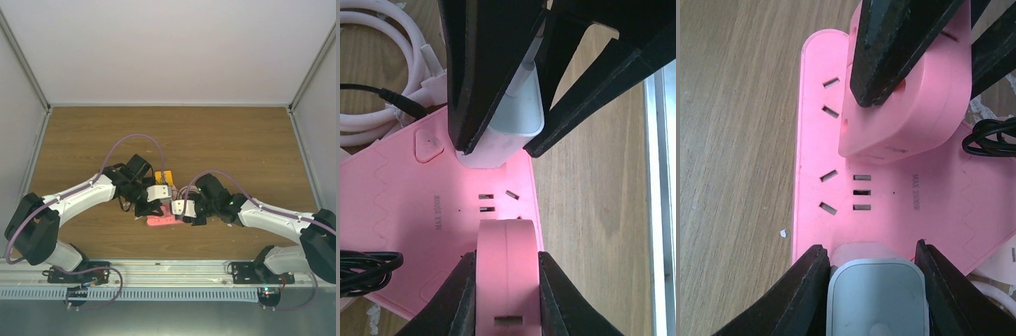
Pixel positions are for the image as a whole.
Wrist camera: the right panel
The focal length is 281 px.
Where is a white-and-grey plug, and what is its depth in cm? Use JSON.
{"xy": [874, 300], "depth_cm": 7.3}
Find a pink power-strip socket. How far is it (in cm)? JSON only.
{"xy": [942, 200], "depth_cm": 12.3}
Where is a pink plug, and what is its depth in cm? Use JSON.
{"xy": [917, 114], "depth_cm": 6.9}
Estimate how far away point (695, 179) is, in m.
0.147
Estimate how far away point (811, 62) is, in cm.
11.6
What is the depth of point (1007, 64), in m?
0.072
